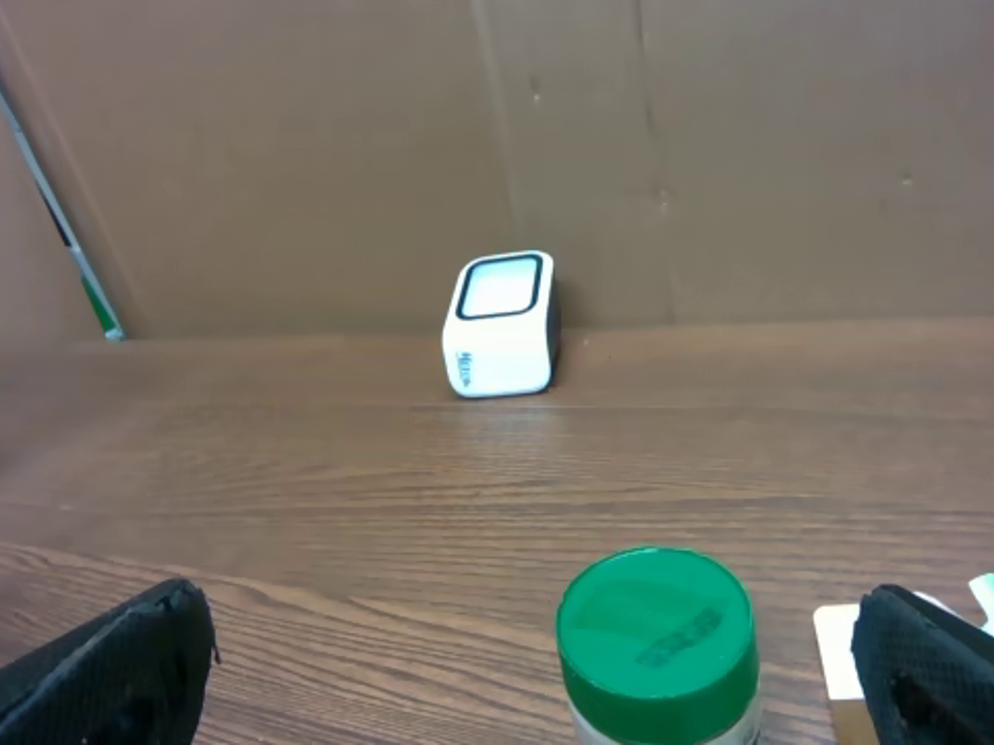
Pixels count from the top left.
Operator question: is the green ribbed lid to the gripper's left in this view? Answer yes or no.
no
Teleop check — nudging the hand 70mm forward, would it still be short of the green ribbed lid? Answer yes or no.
yes
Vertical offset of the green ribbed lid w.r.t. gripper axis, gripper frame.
95mm down
